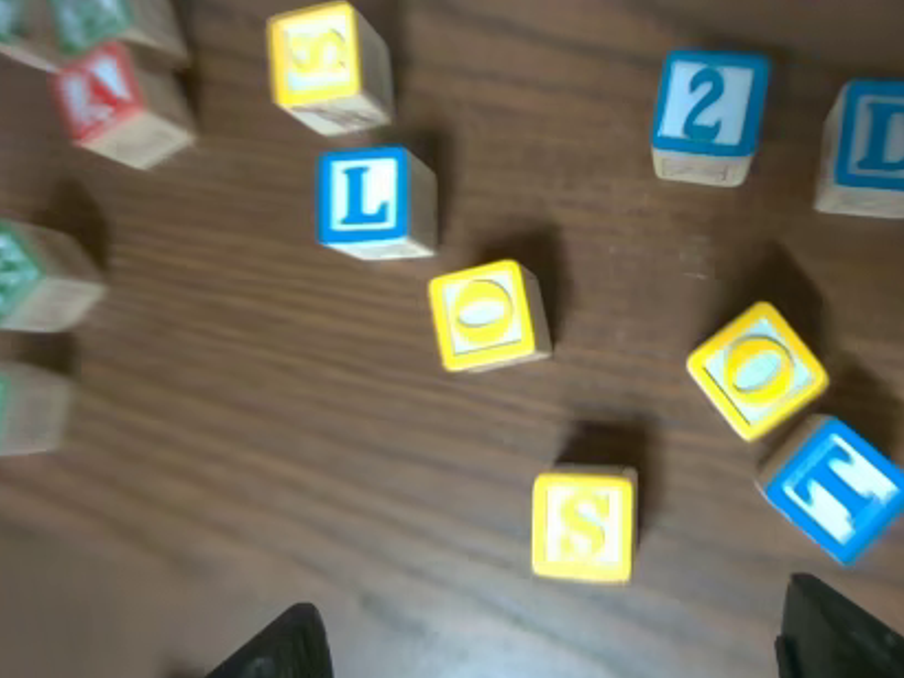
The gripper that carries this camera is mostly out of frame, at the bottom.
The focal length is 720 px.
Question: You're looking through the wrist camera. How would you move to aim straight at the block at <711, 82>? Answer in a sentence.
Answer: Translate 0.051 metres right and 0.067 metres up.

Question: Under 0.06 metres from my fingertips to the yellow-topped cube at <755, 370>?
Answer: No

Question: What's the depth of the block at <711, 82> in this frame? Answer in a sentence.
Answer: It's about 0.207 metres away.

